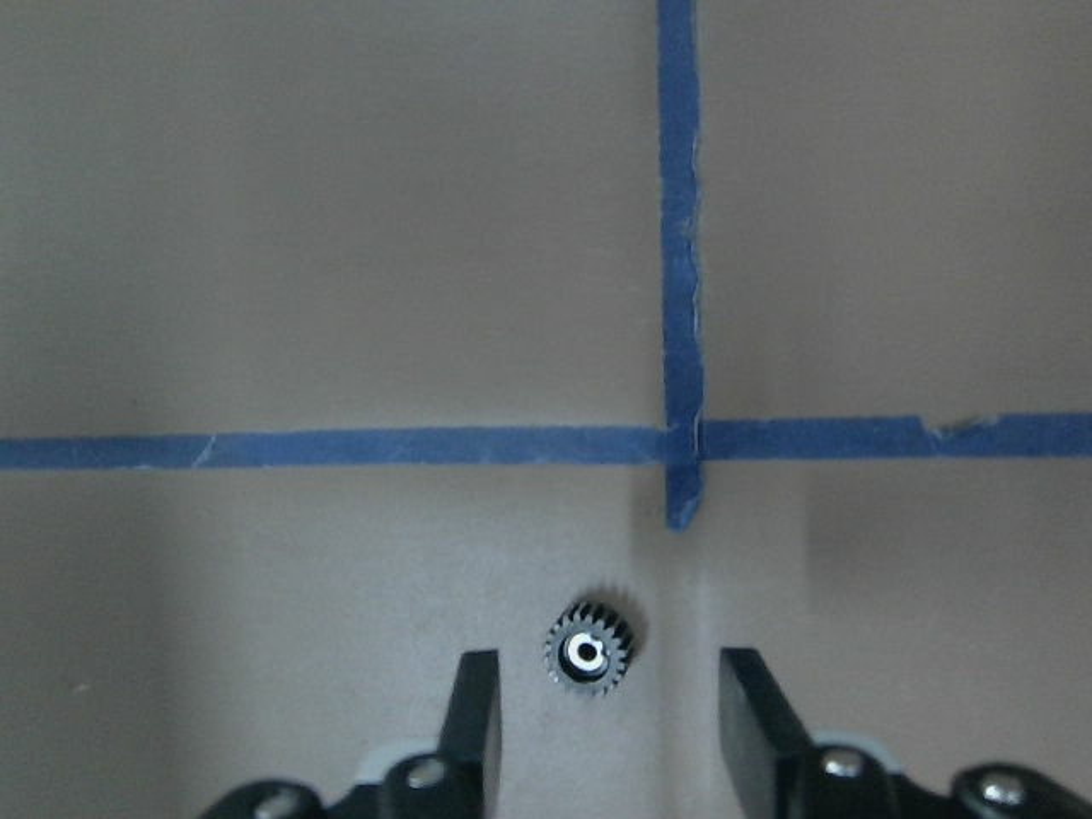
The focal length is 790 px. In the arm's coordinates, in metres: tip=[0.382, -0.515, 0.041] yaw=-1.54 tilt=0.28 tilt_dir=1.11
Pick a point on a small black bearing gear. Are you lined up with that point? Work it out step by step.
Small black bearing gear: at (589, 644)
Where the gripper would land: (640, 635)
Gap right in the image ≈ -0.013 m
Gap up in the image ≈ -0.003 m
Image right, in the arm's axes = (cos(yaw), sin(yaw)) = (cos(-1.54), sin(-1.54)) = (0.031, -1.000)
Image up, in the arm's axes = (-sin(yaw), cos(yaw)) = (1.000, 0.031)
Move = gap right × image right + gap up × image up = -0.013 × (0.031, -1.000) + (-0.003) × (1.000, 0.031) = (-0.003, 0.013) m
Goal = tip + move = (0.382, -0.515) + (-0.003, 0.013) = (0.379, -0.502) m
Distance to move = √((-0.003)² + 0.013²) = 0.013 m
Lined up (within 0.02 m)? 0.013 < 0.02, so yes
